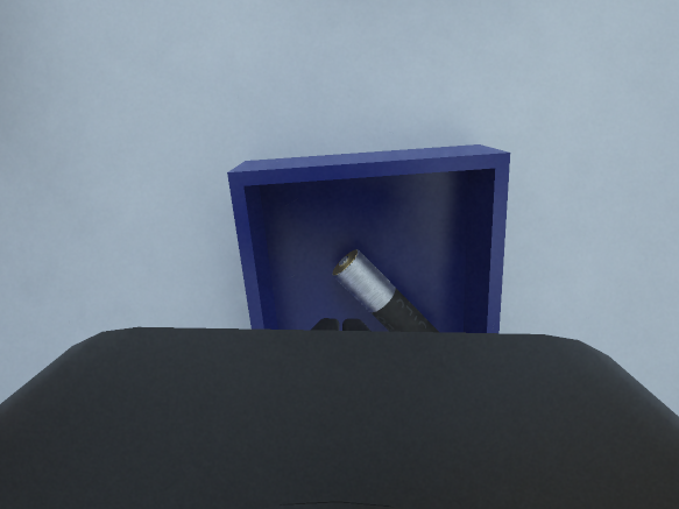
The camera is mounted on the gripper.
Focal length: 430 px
what depth is the tray near (381,220) at
Reply in plain English.
About 216 mm from the camera.
How far away does the battery near (379,295) sit from the point where this was shot? Reply in plain English.
About 210 mm.
Estimate how far from the lens the spot at (55,15) is. Reply in plain English.
It's roughly 187 mm from the lens.
Please tell me the depth of the spot at (570,291) as seen from the camera. Reply in plain English.
235 mm, roughly.
Estimate depth: the spot at (370,46). Reply in plain English.
About 193 mm from the camera.
what depth is the spot at (578,80) at
Reply in plain English.
It's roughly 200 mm from the lens.
How far does the camera sit from the spot at (430,233)? Reply in plain English.
Its depth is about 219 mm.
